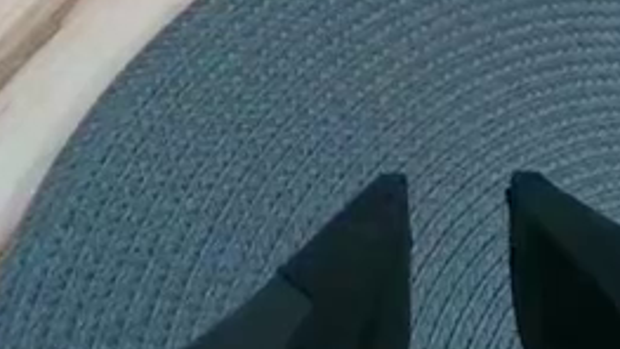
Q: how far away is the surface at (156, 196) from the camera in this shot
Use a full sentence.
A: Along the camera's viewing axis, the surface at (156, 196) is 192 mm out.
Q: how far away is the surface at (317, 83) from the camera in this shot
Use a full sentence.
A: Along the camera's viewing axis, the surface at (317, 83) is 203 mm out.
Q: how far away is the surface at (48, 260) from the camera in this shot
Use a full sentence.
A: Along the camera's viewing axis, the surface at (48, 260) is 186 mm out.
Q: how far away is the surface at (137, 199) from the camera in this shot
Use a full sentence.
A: Along the camera's viewing axis, the surface at (137, 199) is 192 mm out.
